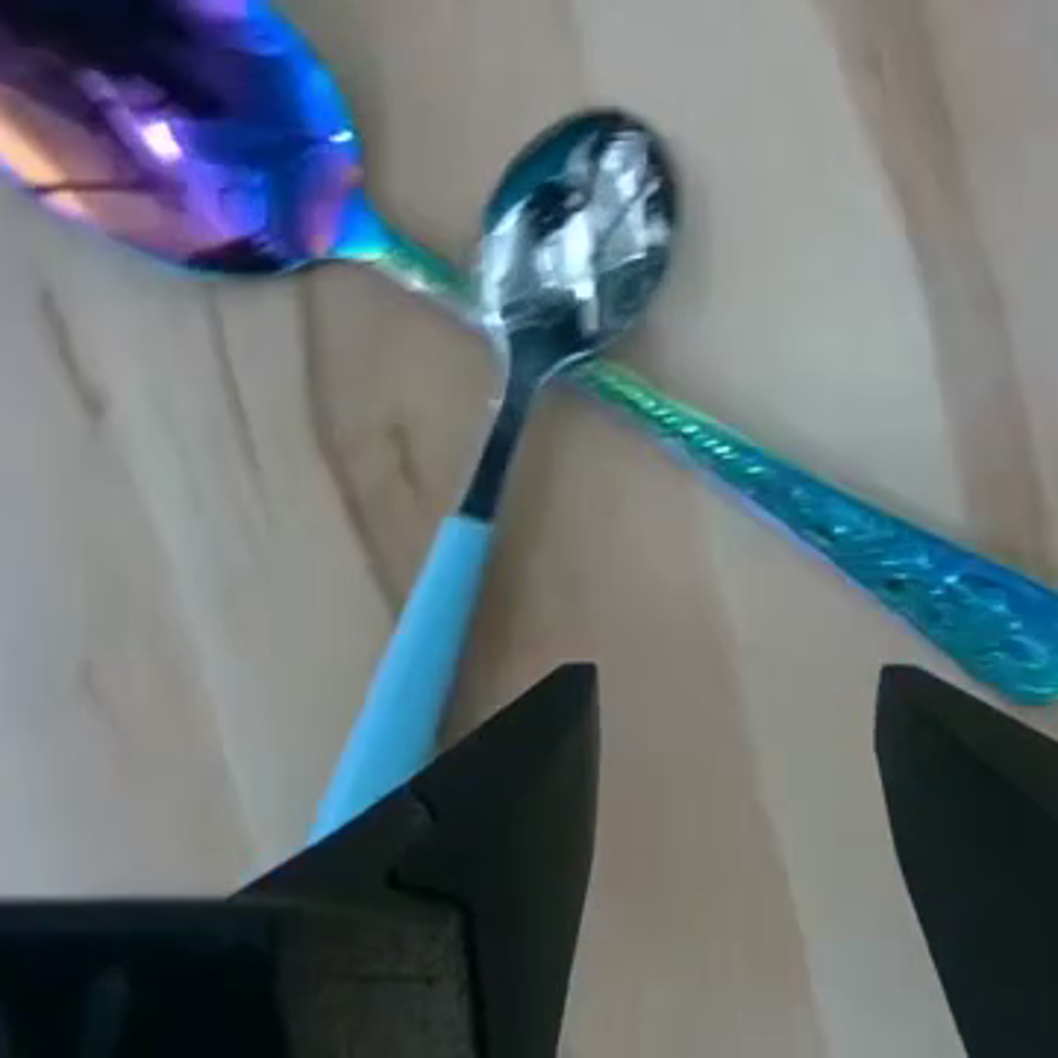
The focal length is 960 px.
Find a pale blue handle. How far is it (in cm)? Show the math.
Position in the image: (389, 750)
Opposite edges: (378, 674), (445, 702)
Apparent size = √((445 − 378)² + (702 − 674)²) = 73 px
Real size ≈ 1.2 cm
Depth = focal length × real size ÷ apparent size = 960 × 1.2 ÷ 73 = 15.8 cm
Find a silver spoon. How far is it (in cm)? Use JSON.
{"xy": [583, 204], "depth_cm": 15.0}
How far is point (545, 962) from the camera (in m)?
0.08
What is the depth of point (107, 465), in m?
0.15
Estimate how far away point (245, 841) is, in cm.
16.0
